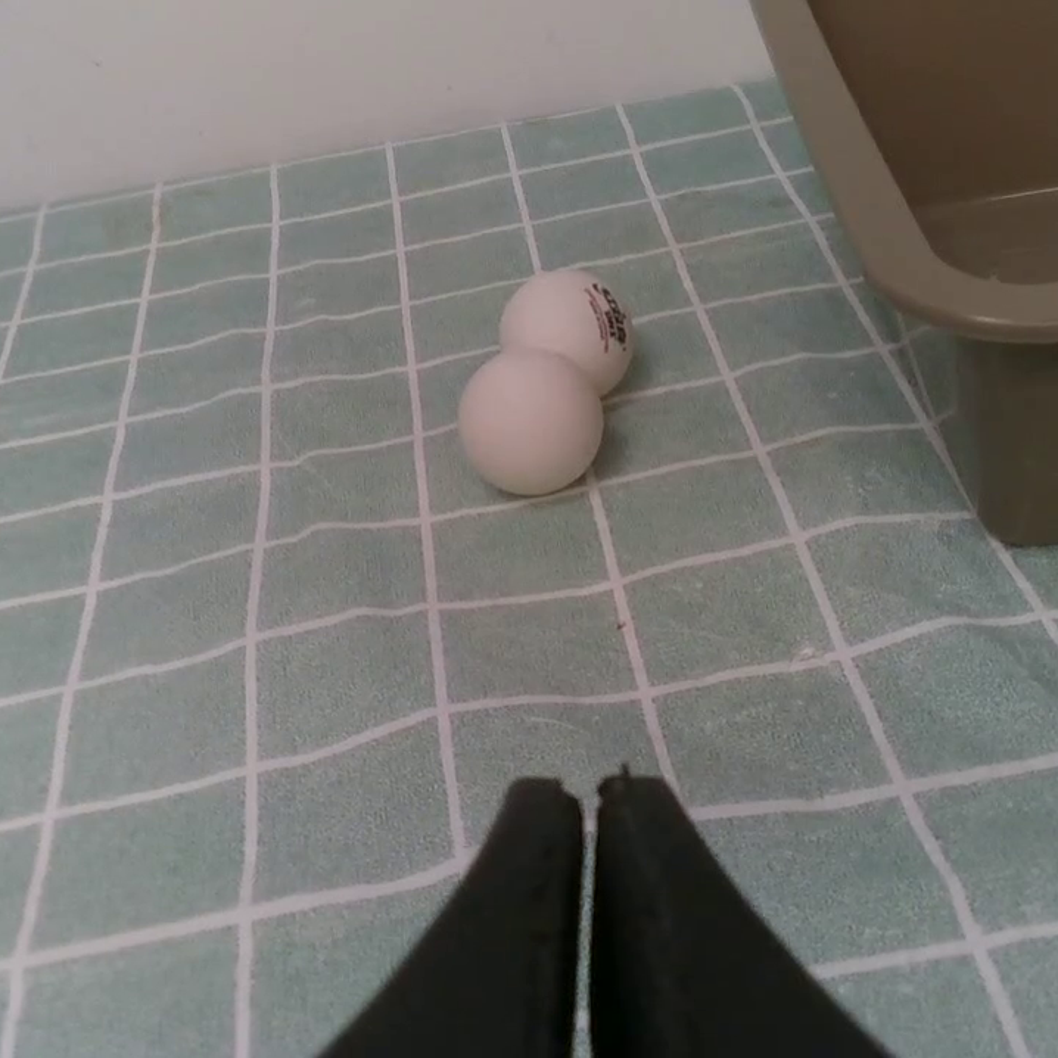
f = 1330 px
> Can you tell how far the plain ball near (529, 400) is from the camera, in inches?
13.9 in.
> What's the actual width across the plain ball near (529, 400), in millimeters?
40 mm.
